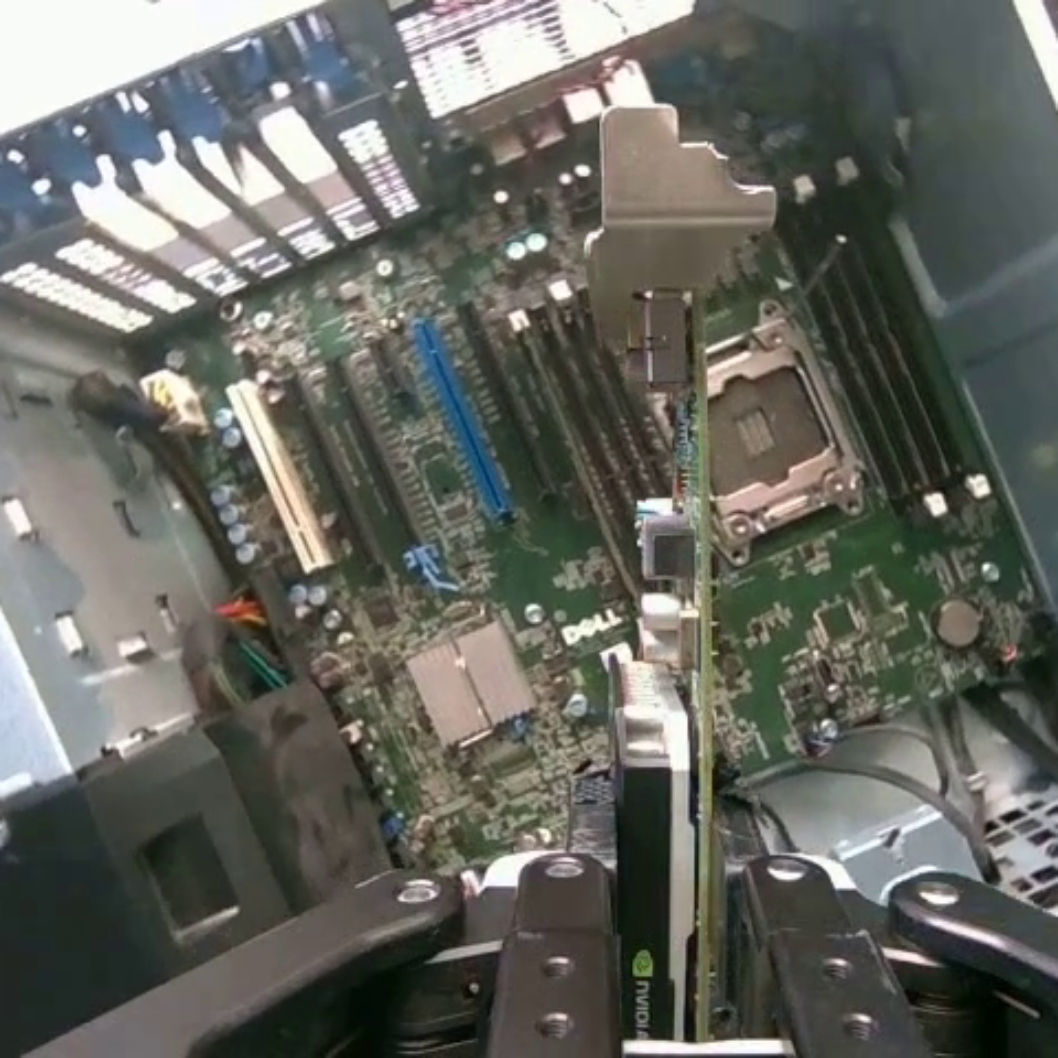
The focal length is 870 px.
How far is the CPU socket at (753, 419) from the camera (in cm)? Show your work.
Physical size ≈ 8.3 cm
Endpoints: (720, 345), (797, 518)
Size in pixels = √((797 − 720)² + (518 − 345)²) = 189 px
Depth = focal length × physical size ÷ size in pixels = 870 × 8.3 ÷ 189 = 38.2 cm
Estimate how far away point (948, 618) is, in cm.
38.4
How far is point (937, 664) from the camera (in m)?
0.389
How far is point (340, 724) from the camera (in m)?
0.378
